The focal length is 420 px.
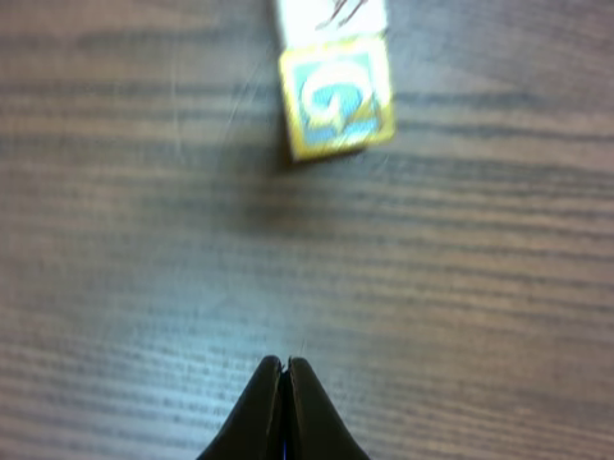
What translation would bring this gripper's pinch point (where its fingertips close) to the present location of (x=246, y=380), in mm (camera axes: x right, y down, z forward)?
(-19, 25, 70)

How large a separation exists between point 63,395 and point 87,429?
0.058 feet

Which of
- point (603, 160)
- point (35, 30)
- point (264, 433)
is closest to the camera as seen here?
point (264, 433)

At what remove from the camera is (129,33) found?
14.0 cm

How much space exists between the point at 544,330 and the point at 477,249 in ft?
0.143

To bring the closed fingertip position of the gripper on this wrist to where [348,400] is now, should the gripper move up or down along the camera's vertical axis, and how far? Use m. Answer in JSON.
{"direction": "down", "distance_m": 0.034}

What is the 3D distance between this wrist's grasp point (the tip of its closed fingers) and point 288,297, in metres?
0.065

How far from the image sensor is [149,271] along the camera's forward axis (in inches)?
6.08

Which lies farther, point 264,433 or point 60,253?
point 60,253

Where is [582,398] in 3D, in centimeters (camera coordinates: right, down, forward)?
(11.1, 6.8, 17.4)

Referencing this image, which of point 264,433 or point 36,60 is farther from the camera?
point 36,60

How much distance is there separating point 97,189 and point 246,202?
5.5 centimetres

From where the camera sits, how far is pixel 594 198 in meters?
0.160

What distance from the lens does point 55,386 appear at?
0.160 meters

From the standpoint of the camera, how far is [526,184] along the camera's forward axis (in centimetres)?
15.8

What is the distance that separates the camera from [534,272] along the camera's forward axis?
16.4 cm

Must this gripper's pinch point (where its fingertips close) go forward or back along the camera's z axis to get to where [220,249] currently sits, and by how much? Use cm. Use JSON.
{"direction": "forward", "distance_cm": 6.0}

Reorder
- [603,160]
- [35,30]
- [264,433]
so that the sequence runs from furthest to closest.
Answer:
[603,160]
[35,30]
[264,433]

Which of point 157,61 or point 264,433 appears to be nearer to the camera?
point 264,433

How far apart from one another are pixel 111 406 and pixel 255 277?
0.263 ft

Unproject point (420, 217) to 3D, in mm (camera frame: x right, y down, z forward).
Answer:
(42, -5, 157)

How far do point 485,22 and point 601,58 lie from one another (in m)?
0.044

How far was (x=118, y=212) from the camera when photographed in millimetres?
150

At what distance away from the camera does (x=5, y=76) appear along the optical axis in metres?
0.139

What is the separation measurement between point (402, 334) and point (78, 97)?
0.149 metres

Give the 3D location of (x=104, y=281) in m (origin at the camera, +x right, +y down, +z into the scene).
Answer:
(-0.078, 0.020, 0.154)

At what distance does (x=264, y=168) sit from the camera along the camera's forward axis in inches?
5.93
